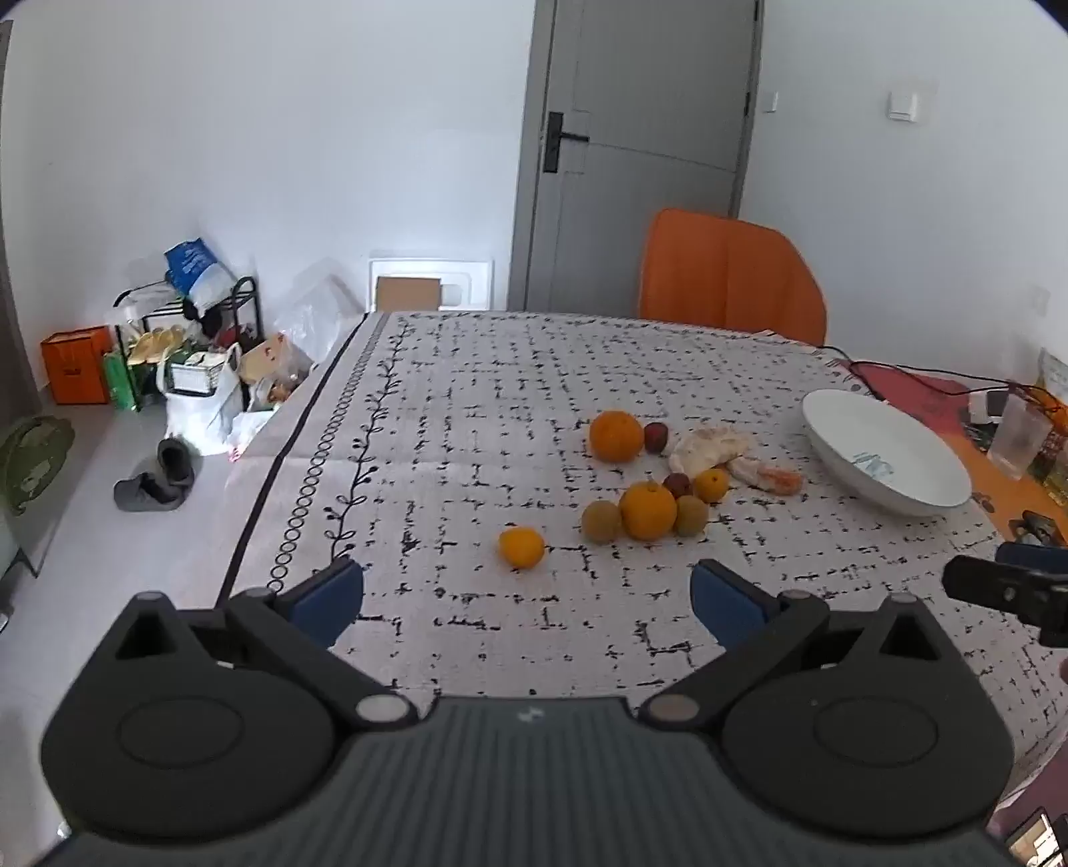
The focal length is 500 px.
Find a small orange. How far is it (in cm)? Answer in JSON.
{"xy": [617, 435], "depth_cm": 37.5}
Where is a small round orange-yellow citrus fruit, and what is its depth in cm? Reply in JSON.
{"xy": [647, 507], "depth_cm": 30.8}
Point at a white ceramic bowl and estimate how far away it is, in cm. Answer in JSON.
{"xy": [880, 453], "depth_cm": 43.5}
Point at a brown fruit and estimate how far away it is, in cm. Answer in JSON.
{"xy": [691, 519], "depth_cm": 31.6}
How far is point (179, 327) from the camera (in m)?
1.585
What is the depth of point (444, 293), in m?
1.794
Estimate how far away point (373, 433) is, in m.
0.388
